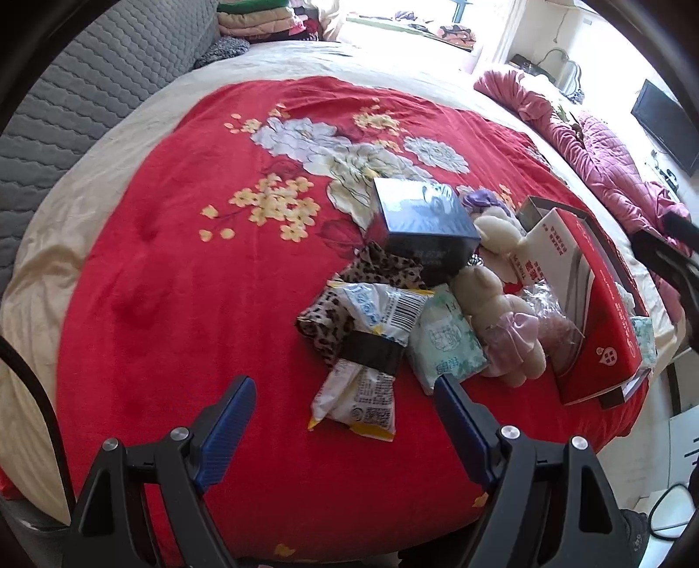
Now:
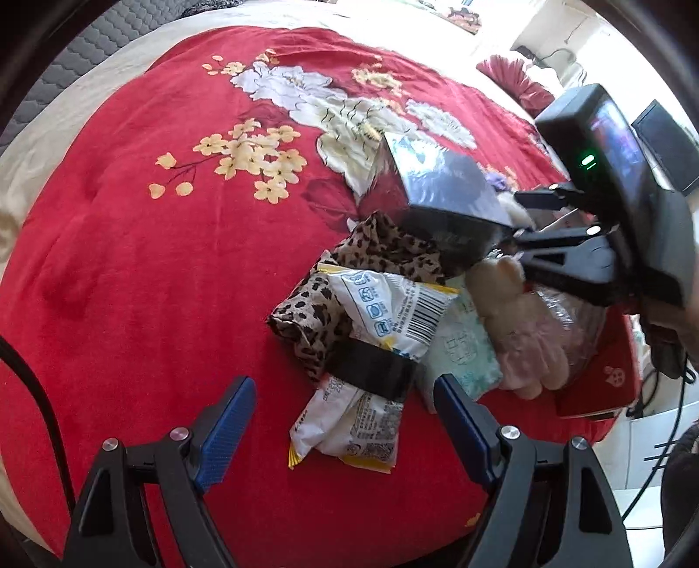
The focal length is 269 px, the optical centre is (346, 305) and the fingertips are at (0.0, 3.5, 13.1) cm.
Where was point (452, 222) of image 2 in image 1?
[430, 241]
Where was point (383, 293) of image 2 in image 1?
[372, 297]
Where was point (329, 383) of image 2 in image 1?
[338, 363]
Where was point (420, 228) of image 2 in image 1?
[405, 249]
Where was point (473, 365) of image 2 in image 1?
[456, 352]
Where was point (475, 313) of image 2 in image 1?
[459, 311]
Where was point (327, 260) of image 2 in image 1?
[336, 279]
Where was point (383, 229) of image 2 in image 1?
[375, 253]
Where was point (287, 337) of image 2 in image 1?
[309, 335]
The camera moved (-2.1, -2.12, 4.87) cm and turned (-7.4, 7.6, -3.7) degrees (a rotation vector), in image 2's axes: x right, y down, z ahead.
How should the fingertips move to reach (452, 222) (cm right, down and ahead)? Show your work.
Same point in image 1: (430, 241)
Lens distortion: too large to triangulate
Estimated depth ≈ 13.2 cm
Right of the camera ≈ 5.7 cm
Down from the camera ≈ -4.5 cm
Offset = (right, down, depth) - fingertips = (5.7, -4.5, 13.2) - (0.0, 3.5, 13.1) = (5.7, -8.0, 0.1) cm
Between the fingers? no
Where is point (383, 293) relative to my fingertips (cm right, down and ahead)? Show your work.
Same point in image 1: (372, 297)
Lens distortion: small
Corrected for the turn = (372, 297) rotated by (7.4, -7.6, 3.7) degrees = (338, 263)
Disparity in x = 338 - 383 = -45 px
Pixels from centre = 338 - 346 = -8 px
Depth = (focal length · move right - pixels from centre · move ahead) / disparity = (269 · (-2.1) - (-8) · 4.87) / (-45) = (-564.9 - (-38.96)) / (-45) = -525.94 / (-45) = 11.7 cm
Right of the camera = (x - centre x) · depth / focal length = (383 - 346) · 11.7 / 269 = 1.6 cm
Down from the camera = (y - centre y) · depth / focal length = (293 - 305) · 11.7 / 269 = -0.5 cm
Offset = (right, down, depth) - fingertips = (1.6, -0.5, 11.7) - (0.0, 3.5, 13.1) = (1.6, -4.0, -1.4) cm
Between the fingers? no
